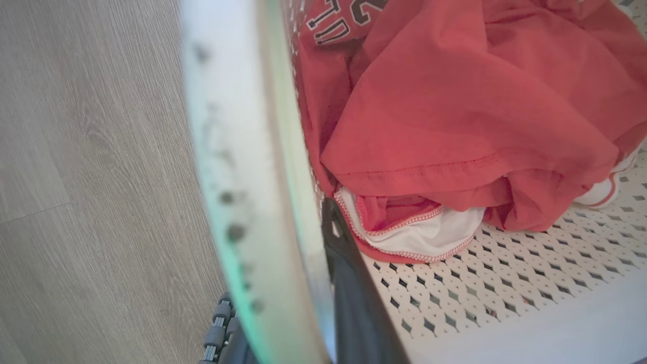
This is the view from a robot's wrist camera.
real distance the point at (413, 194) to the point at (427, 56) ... 7.9 centimeters.
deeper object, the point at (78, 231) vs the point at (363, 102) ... The point at (78, 231).
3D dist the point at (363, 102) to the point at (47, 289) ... 56.8 centimeters.
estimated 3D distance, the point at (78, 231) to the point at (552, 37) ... 58.1 centimeters.
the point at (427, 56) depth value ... 10.2 centimeters.
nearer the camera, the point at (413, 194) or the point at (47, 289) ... The point at (413, 194).
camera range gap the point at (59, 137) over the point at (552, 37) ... 20.5 centimeters.
